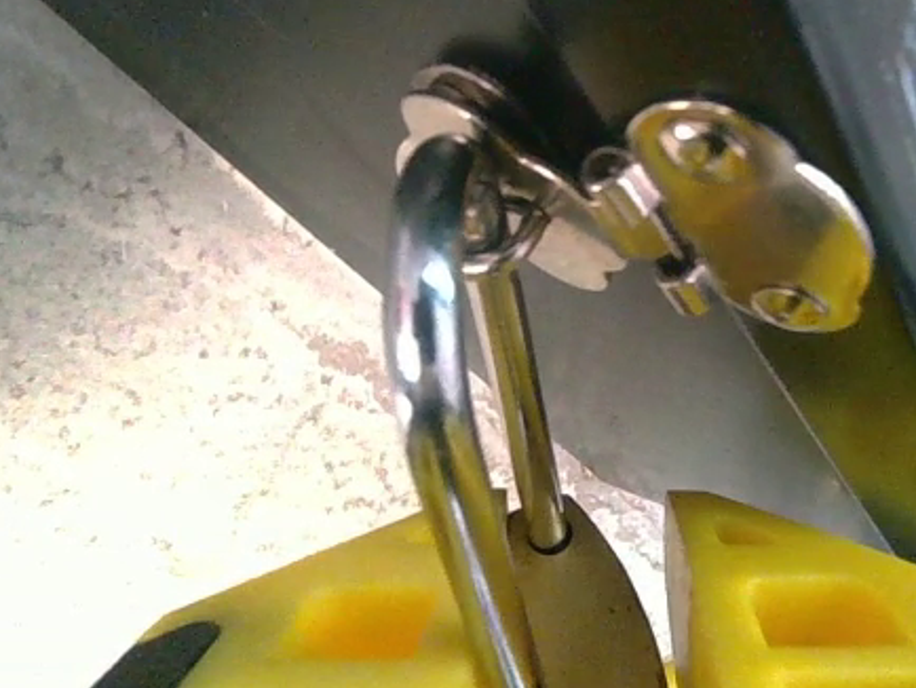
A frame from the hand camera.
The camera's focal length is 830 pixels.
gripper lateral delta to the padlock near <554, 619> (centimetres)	0.3 to the left
